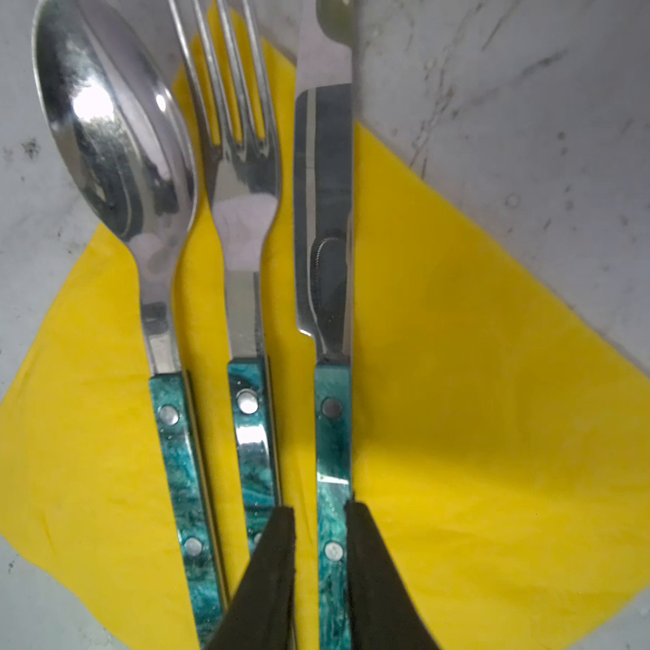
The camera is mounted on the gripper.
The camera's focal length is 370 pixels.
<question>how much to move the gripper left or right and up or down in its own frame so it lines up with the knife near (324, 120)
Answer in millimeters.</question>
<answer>Right by 4 millimeters, up by 87 millimeters</answer>
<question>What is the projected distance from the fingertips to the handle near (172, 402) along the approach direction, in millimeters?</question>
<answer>Approx. 32 millimeters</answer>
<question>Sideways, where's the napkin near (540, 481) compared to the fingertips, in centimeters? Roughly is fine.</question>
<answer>Right by 7 centimeters</answer>
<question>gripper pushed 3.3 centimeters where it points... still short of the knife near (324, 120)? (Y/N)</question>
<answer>Y</answer>
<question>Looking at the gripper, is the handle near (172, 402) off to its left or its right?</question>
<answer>Left</answer>
